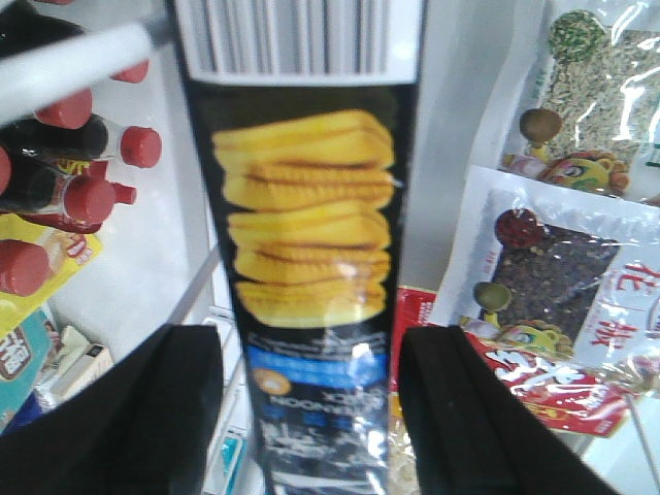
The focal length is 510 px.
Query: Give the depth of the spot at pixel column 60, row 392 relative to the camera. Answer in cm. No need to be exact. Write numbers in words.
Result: sixty-two centimetres
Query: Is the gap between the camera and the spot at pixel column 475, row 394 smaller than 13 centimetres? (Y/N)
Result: Y
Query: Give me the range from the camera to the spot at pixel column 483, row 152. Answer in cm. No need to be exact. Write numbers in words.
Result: thirty-three centimetres
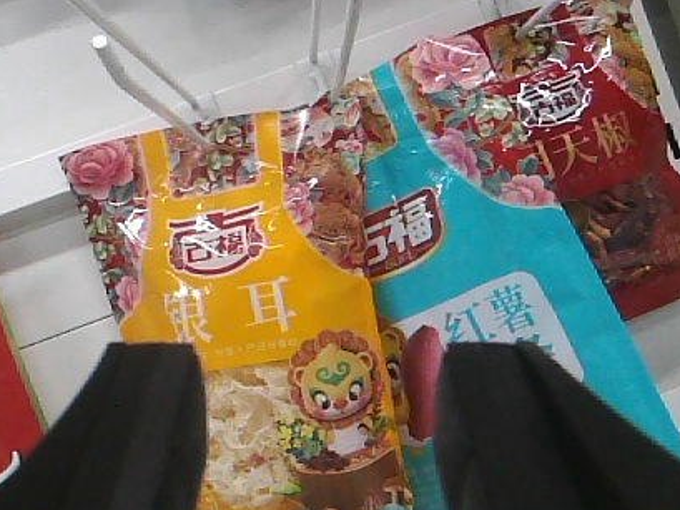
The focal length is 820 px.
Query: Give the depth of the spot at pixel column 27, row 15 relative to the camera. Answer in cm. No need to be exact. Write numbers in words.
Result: fifty-four centimetres
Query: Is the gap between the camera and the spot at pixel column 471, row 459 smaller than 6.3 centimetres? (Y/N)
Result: N
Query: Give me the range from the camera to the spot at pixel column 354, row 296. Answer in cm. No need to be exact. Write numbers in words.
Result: forty-nine centimetres
